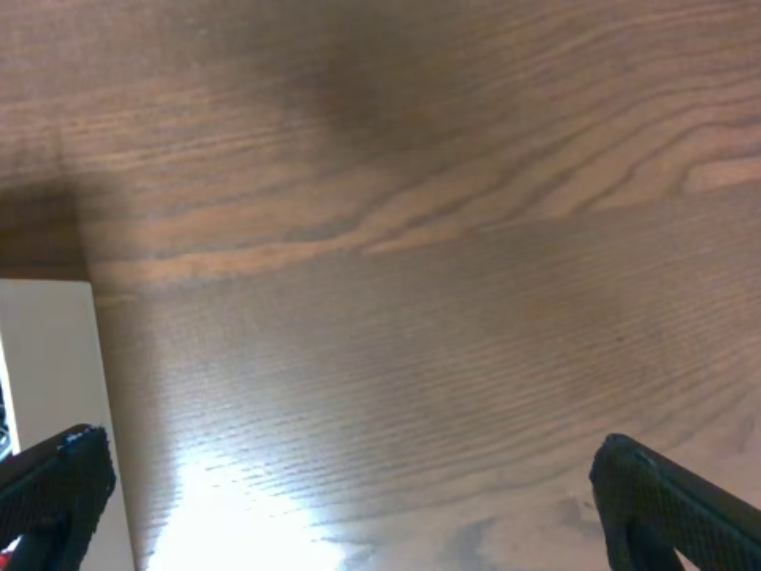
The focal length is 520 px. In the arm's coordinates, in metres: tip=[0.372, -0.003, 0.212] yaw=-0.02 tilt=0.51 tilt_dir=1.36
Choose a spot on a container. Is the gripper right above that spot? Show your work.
Container: at (51, 395)
Spot straight below the gripper: (309, 365)
Offset right in the image ≈ -0.121 m
Offset up in the image ≈ -0.007 m
Image right, in the arm's axes = (cos(yaw), sin(yaw)) = (cos(-0.02), sin(-0.02)) = (1.000, -0.020)
Image up, in the arm's axes = (-sin(yaw), cos(yaw)) = (0.020, 1.000)
Move = offset right * image right + offset up * image up = -0.121 * (1.000, -0.020) + (-0.007) * (0.020, 1.000) = (-0.121, -0.005) m
New position = tip + move = (0.372, -0.003) + (-0.121, -0.005) = (0.251, -0.008) m
Length of the move = sqrt((-0.121)^2 + (-0.005)^2) = 0.121 m
Lined up (within 0.02 m)? 0.121 >= 0.02, so no
